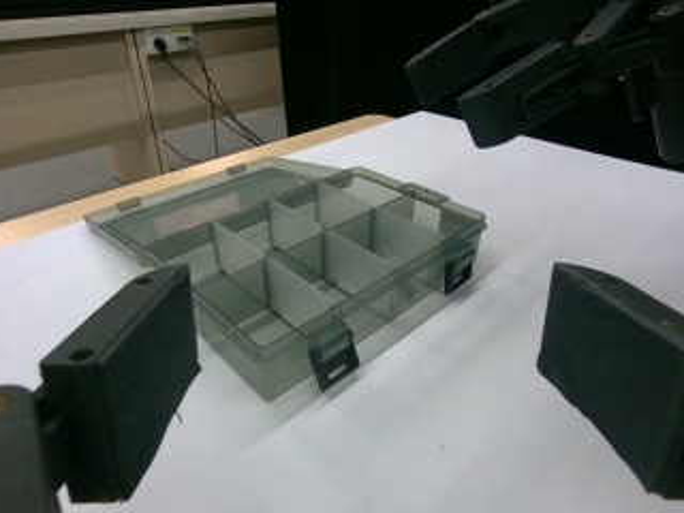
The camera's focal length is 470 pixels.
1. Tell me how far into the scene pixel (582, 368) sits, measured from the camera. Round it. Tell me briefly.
Close to 8 cm.
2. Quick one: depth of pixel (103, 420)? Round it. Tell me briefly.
I'd estimate 6 cm.
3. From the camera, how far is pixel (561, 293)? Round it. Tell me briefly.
I'd say 9 cm.
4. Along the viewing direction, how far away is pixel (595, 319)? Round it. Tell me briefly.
Looks like 8 cm.
